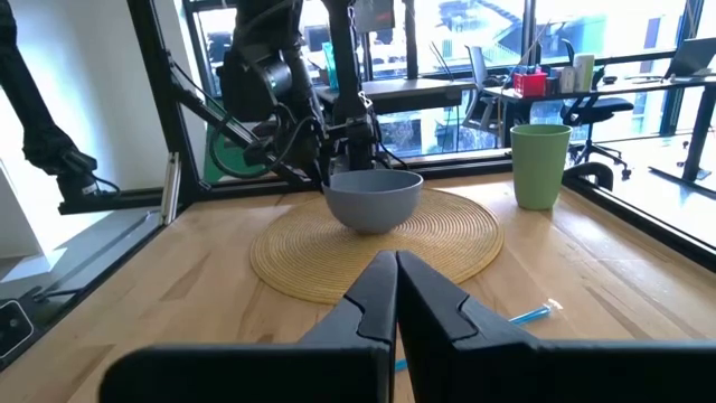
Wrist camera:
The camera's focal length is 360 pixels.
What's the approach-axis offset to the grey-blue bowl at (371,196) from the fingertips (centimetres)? approximately 33.6 cm
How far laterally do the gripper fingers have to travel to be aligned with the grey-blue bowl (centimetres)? 0.2 cm to the left
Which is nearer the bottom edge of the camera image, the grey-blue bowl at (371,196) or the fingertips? the fingertips
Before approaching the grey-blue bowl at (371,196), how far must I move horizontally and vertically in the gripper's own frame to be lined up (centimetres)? 0.2 cm to the left, 9.7 cm down
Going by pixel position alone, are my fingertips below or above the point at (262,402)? above
